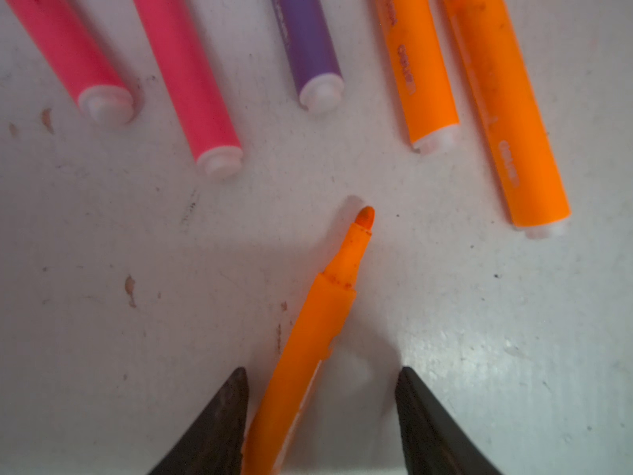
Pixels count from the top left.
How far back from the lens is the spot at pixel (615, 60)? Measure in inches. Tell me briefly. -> Somewhere near 3.6 inches.
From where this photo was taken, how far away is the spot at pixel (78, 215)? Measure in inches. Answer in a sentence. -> I'd estimate 3.8 inches.
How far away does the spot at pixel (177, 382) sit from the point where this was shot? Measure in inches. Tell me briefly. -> Roughly 3.9 inches from the viewpoint.
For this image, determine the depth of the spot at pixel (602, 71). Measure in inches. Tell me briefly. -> 3.6 inches, roughly.
